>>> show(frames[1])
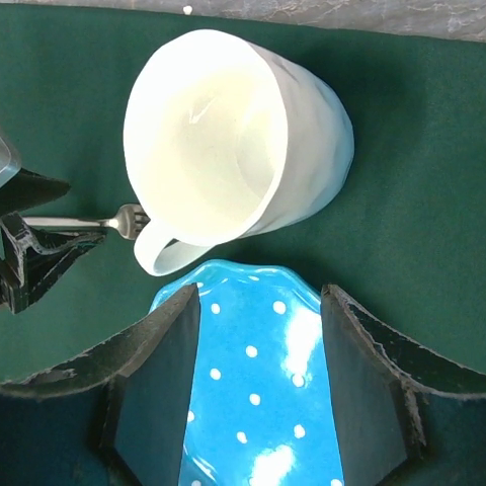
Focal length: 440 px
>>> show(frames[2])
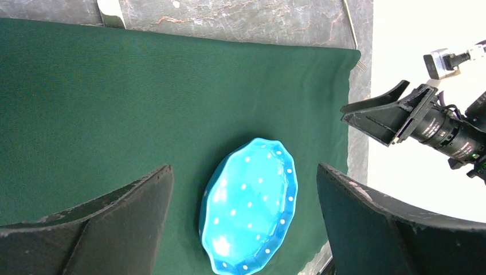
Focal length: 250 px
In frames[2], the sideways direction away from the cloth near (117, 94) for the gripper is right.
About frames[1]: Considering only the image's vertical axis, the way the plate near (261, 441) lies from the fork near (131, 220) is down.
